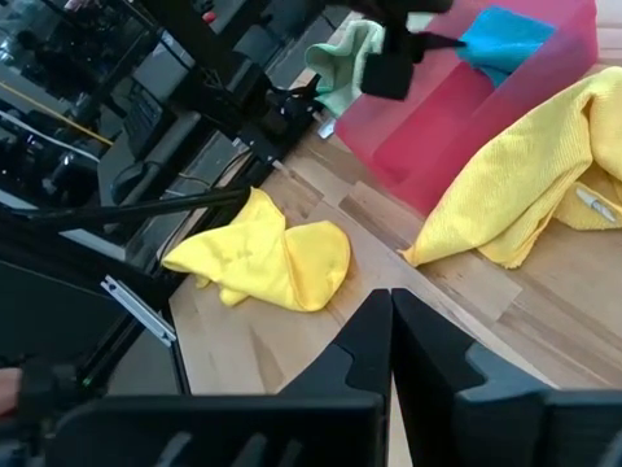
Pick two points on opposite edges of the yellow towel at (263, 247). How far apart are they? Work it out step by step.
Real size ≈ 14.5 cm
Edge pixels: (238, 302), (280, 212)
Apparent size = √((280 - 238)² + (302 - 212)²) = 99 px
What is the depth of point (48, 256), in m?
0.629
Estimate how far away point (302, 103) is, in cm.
72.1
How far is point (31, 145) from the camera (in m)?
3.007
